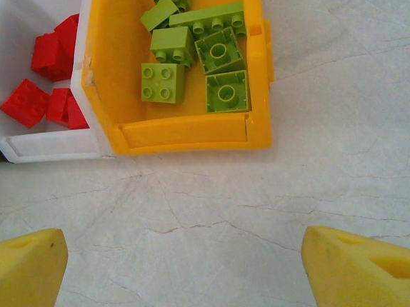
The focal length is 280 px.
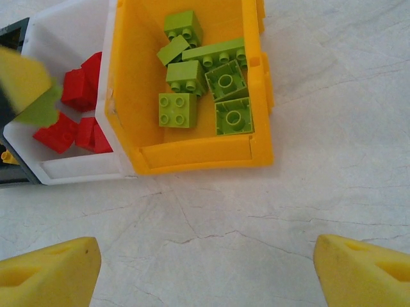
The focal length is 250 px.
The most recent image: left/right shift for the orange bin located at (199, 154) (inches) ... left: 0.2
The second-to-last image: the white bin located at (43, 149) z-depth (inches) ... 9.4
